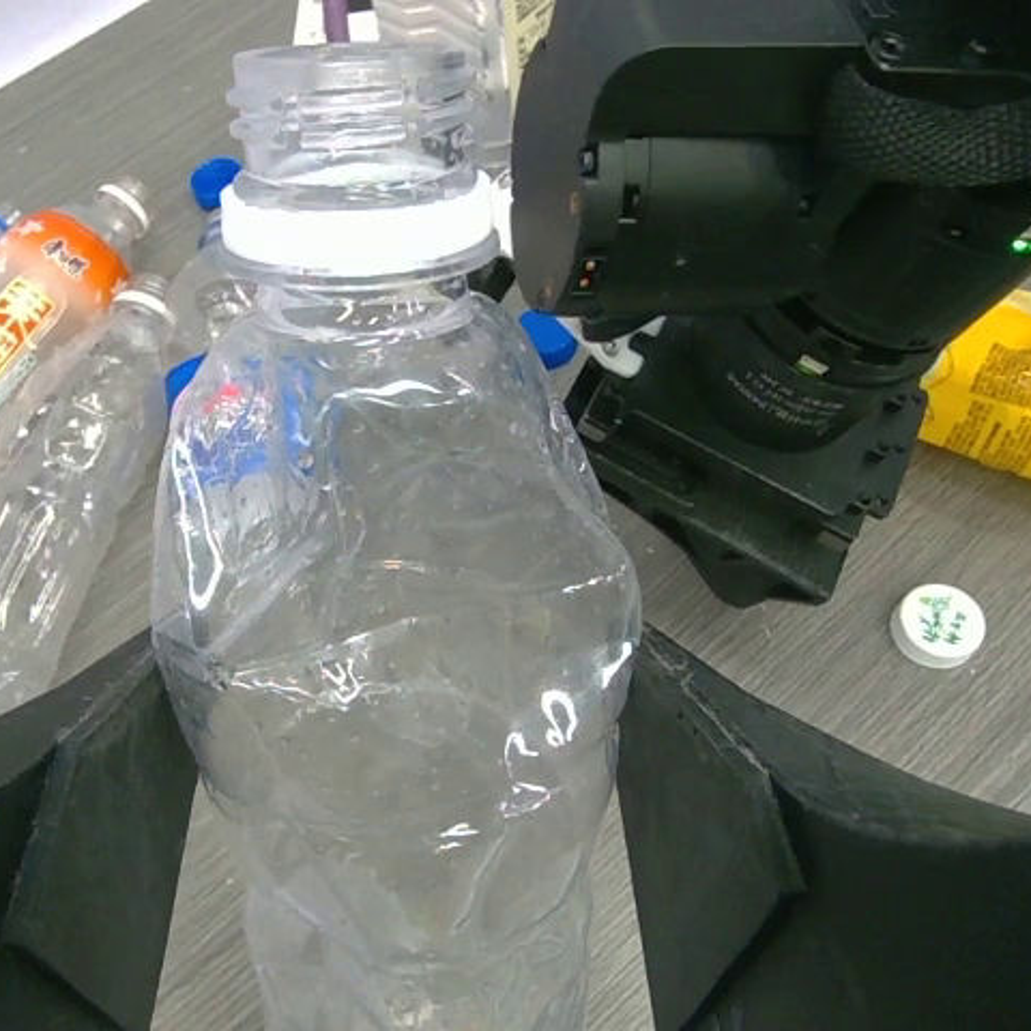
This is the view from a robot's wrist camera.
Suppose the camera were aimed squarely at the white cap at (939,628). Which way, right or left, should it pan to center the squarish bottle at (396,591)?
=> left
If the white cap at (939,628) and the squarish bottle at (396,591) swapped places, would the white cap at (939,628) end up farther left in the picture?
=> yes
